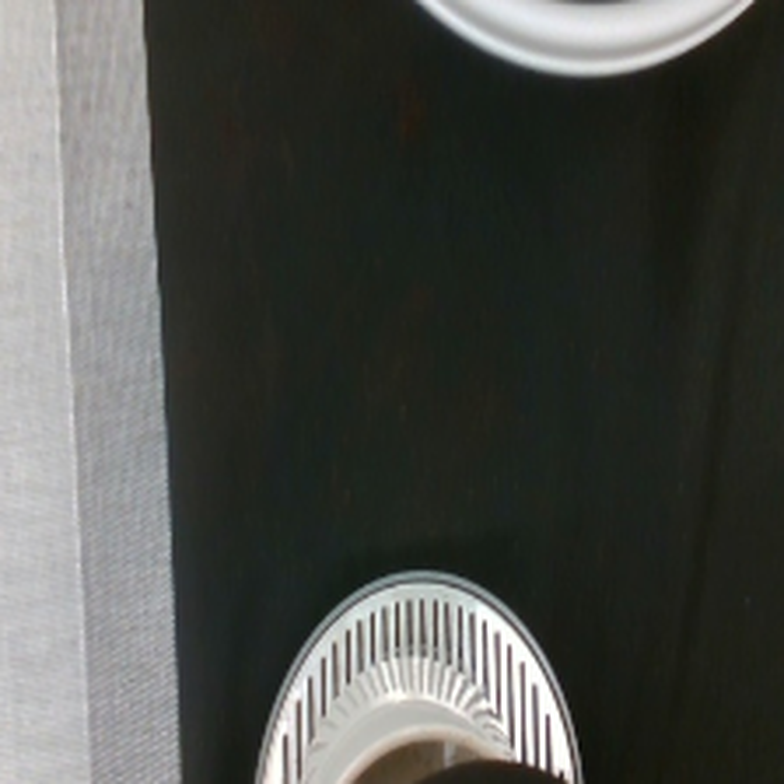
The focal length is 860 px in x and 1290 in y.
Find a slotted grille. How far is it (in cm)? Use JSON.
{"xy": [432, 638], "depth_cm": 39.3}
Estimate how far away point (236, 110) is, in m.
0.41
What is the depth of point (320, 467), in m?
0.41
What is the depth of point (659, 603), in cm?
42.5
